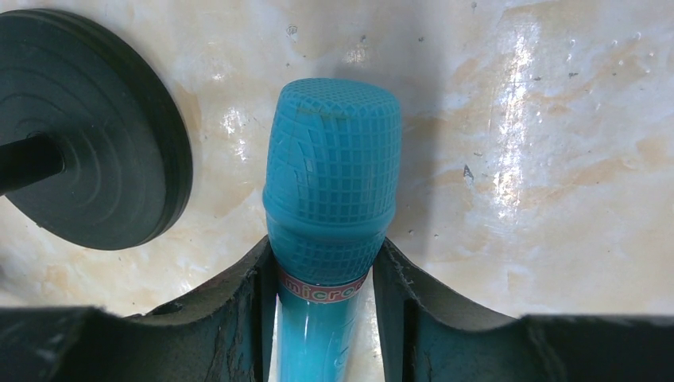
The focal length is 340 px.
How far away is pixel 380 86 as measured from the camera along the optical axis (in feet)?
0.404

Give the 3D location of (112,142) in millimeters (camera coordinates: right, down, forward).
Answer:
(-92, -21, 140)

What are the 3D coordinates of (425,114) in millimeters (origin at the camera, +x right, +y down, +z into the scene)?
(32, -28, 124)

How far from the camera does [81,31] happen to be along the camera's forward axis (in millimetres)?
129

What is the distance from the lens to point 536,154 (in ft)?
0.399

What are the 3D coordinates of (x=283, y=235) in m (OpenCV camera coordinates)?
(-0.018, 0.014, 0.114)

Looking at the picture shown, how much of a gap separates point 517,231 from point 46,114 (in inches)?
7.73

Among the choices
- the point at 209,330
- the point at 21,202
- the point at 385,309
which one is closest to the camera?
the point at 209,330

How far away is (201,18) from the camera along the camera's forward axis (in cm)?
12.7

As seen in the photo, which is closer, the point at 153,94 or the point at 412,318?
the point at 412,318

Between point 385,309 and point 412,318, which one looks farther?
point 385,309

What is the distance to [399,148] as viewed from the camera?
111 mm

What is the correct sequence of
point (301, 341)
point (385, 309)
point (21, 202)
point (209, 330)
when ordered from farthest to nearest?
1. point (21, 202)
2. point (301, 341)
3. point (385, 309)
4. point (209, 330)

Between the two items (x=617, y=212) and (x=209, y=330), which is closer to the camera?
(x=209, y=330)

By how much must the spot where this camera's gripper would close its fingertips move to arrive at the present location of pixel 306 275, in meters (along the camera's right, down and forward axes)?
(-0.007, 0.008, -0.030)

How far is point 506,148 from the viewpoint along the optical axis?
0.403 ft

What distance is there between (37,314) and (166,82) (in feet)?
0.424

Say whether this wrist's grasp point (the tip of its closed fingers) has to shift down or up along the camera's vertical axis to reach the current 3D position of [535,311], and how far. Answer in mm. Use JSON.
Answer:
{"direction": "down", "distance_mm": 31}

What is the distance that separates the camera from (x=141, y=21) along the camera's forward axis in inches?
5.21

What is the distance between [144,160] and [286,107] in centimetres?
7.8

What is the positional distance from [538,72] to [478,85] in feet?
0.061

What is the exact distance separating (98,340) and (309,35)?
0.112 meters

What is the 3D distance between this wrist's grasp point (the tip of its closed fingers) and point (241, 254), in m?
0.052

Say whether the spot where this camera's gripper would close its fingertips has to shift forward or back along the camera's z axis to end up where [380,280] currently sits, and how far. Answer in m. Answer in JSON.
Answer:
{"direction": "back", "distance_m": 0.026}

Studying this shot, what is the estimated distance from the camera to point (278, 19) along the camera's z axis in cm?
12.1

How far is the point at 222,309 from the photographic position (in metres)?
0.071

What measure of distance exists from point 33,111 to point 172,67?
61 millimetres
